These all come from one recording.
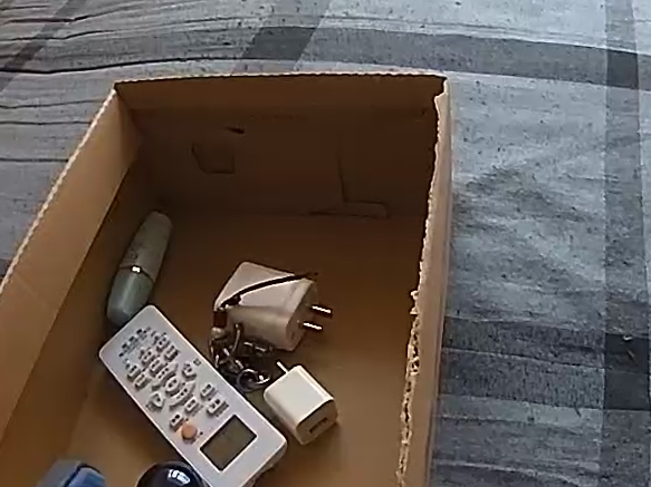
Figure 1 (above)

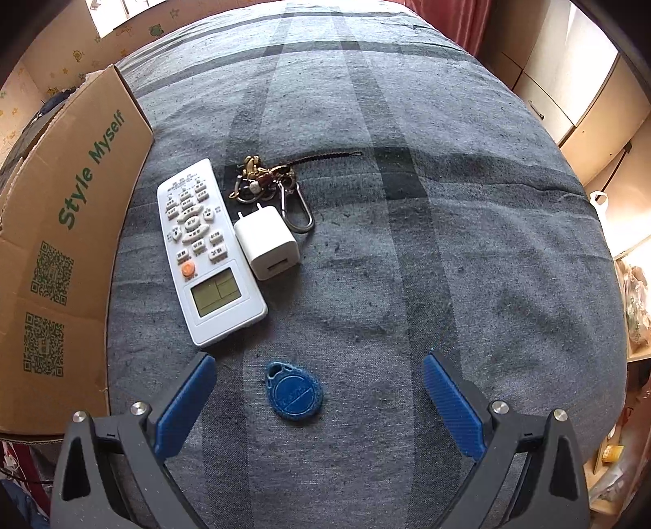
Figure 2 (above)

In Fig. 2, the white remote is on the left.
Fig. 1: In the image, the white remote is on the left.
